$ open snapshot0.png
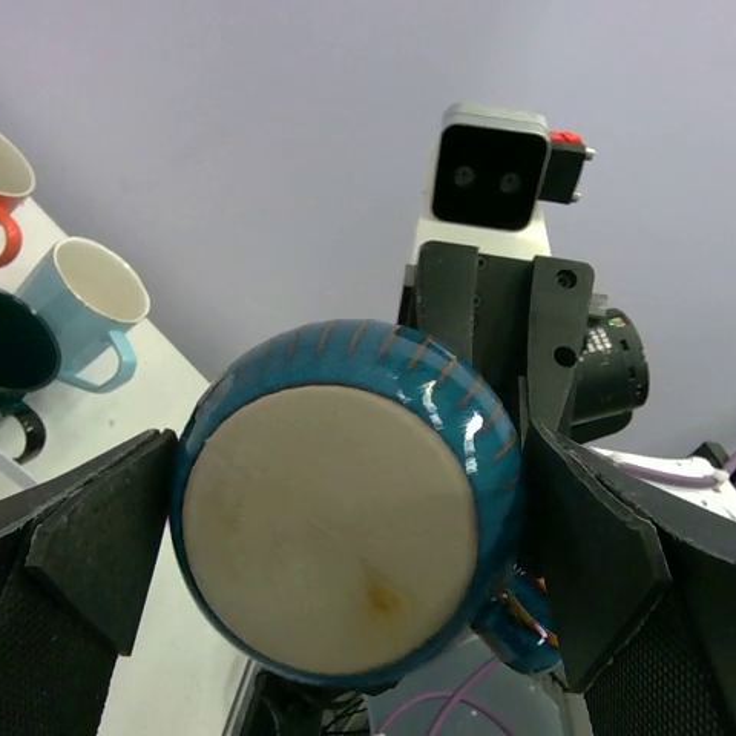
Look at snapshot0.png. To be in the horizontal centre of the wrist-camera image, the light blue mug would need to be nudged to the right.
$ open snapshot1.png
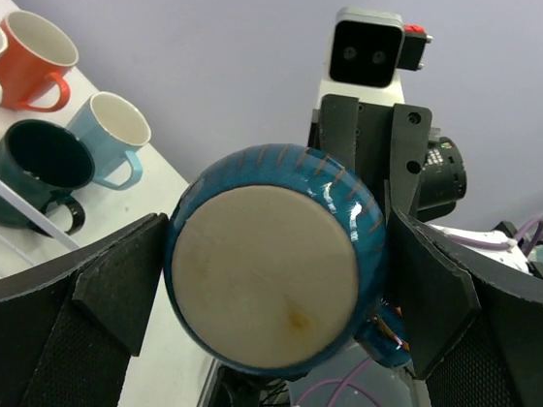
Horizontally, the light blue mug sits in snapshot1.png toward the left.
